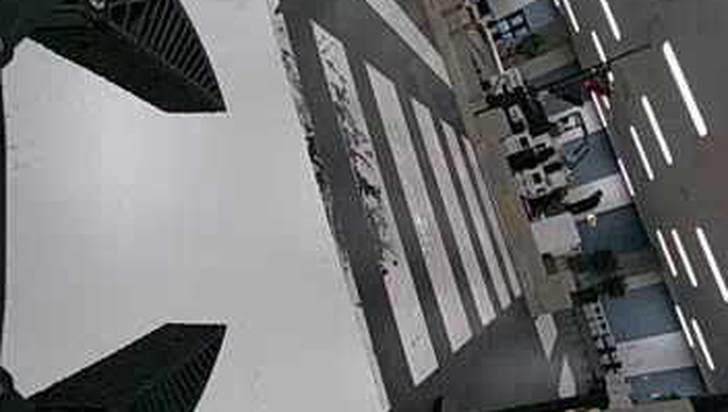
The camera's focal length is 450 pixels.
Q: which is nearer, the spot at pixel (34, 243) or the spot at pixel (666, 272)
A: It's the spot at pixel (34, 243).
Q: What's the depth to the spot at pixel (402, 406)? No need to be exact.
A: Approximately 2.2 m.
Q: How much distance lies between the spot at pixel (44, 268) and the spot at pixel (590, 317), point to point? No need to be exact.
A: About 15.2 m apart.
Q: How far away from the viewer does the spot at pixel (44, 268) sit? No need to be exact.
A: 0.3 m or so.
Q: Is the spot at pixel (590, 317) nearer than 5 m to the camera or not?
A: no
Q: what's the real distance the spot at pixel (34, 243) to the spot at pixel (346, 158)
No need to be exact.
A: Somewhere around 2.3 m.
Q: Compute the depth difference, the spot at pixel (346, 158) minus the spot at pixel (98, 295). No need to be exact.
A: The spot at pixel (346, 158) is 2.3 m farther back.
